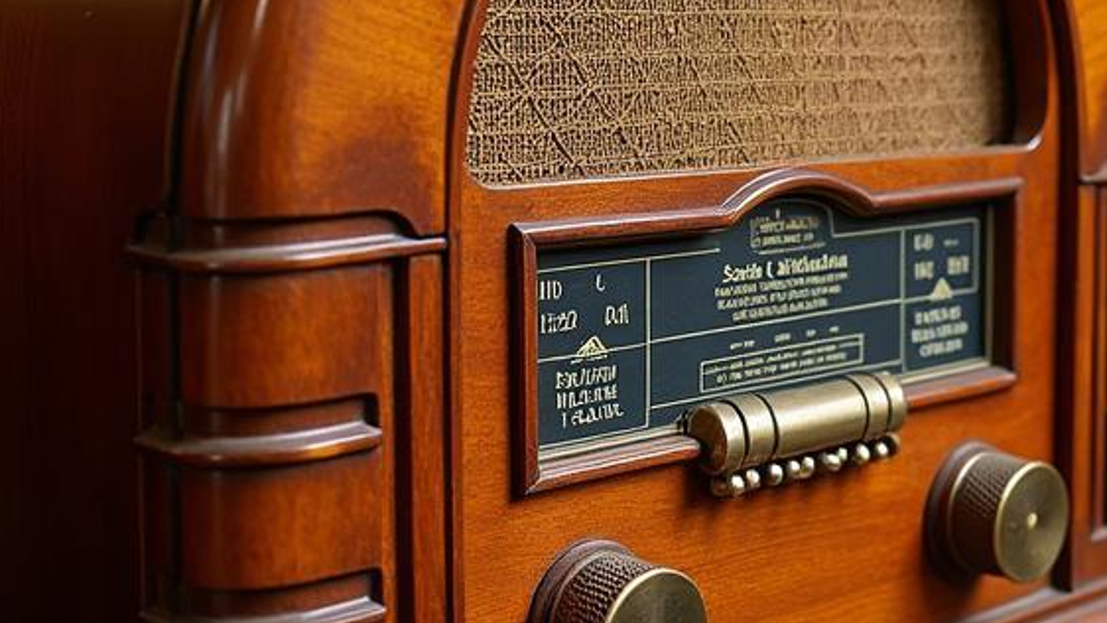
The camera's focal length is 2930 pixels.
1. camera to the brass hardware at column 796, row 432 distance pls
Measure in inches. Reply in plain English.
The brass hardware at column 796, row 432 appears at a camera distance of 35.5 inches.
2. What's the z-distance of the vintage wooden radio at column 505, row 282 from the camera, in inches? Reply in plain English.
The vintage wooden radio at column 505, row 282 is at a depth of 32.8 inches.
